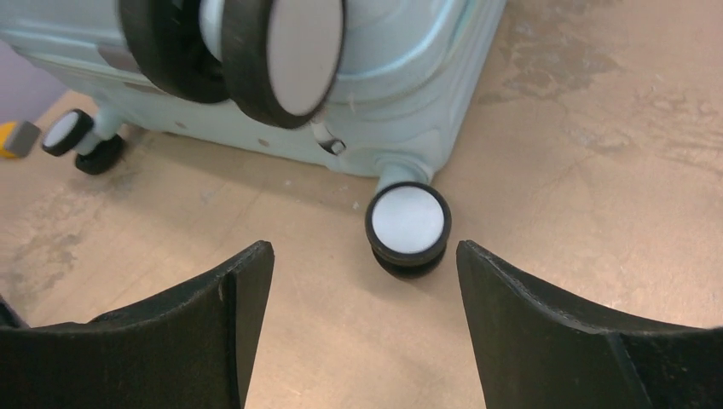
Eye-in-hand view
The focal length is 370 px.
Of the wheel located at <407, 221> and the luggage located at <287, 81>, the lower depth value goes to the luggage.
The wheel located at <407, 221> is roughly 5.3 centimeters across.
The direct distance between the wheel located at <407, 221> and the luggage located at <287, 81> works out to 14.0 centimeters.
